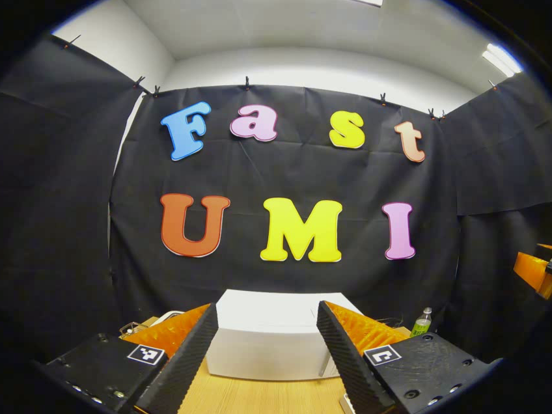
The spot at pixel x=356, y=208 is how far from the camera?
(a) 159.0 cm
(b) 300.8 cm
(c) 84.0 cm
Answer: c
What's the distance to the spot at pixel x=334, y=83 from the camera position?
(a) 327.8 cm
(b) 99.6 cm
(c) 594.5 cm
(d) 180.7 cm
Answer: b
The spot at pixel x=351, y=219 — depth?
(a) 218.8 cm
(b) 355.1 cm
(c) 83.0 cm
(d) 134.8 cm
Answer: c
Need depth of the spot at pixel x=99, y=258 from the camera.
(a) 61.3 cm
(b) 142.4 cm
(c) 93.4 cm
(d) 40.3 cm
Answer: a
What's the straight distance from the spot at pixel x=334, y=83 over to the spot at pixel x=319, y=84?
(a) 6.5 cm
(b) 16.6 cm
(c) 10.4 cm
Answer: c
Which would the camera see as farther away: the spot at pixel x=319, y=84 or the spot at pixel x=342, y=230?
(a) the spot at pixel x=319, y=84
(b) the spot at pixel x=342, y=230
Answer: a
